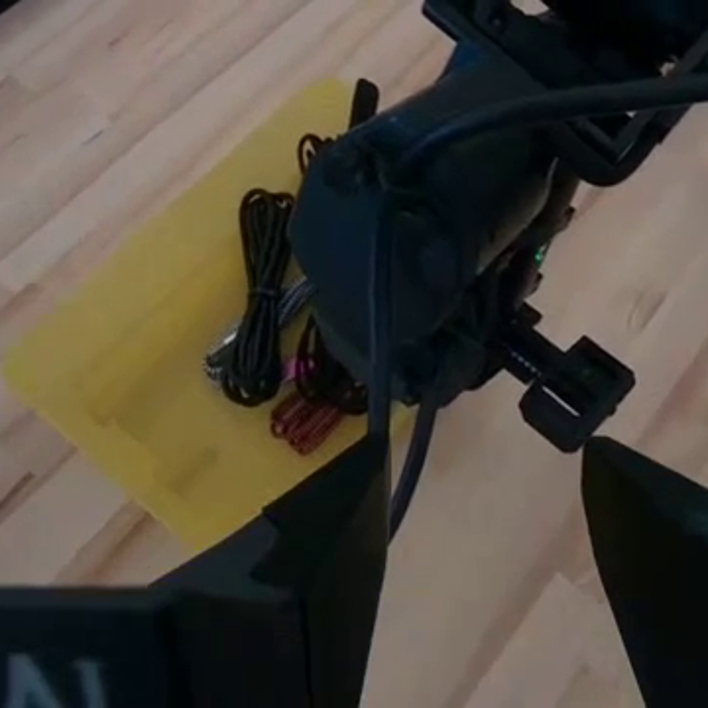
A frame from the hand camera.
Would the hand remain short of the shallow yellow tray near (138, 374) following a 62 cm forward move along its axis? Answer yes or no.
No
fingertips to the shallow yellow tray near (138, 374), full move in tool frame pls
Left 19.5 cm; down 8.7 cm; forward 26.9 cm
